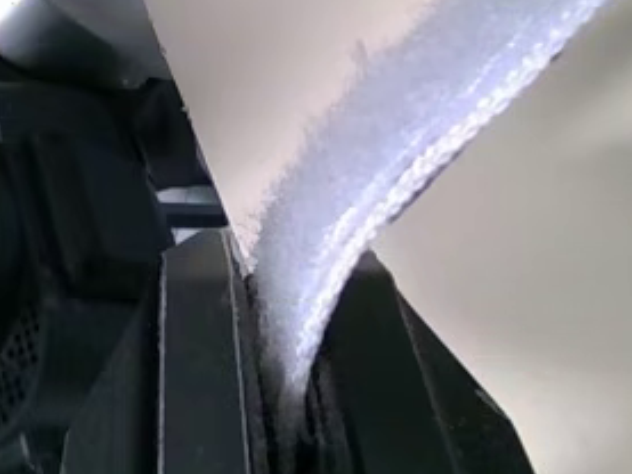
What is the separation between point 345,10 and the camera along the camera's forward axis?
0.147 metres

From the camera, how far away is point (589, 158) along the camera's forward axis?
0.123 metres

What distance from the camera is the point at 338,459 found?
0.224ft

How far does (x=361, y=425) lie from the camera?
6.9 centimetres

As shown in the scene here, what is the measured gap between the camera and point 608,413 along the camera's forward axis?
0.118m

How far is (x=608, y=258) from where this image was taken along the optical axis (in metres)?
0.121

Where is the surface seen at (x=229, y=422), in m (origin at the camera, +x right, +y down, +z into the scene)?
(-0.007, 0.014, 0.067)

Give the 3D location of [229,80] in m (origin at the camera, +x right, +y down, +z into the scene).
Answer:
(-0.015, -0.027, 0.156)

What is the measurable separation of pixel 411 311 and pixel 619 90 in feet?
0.193

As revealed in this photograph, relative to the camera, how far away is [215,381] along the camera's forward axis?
7.0 centimetres

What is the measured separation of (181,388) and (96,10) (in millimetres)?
249

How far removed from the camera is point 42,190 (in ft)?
0.711

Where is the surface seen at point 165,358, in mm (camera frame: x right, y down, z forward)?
(-12, 10, 71)

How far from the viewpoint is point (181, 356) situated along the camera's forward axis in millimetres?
71
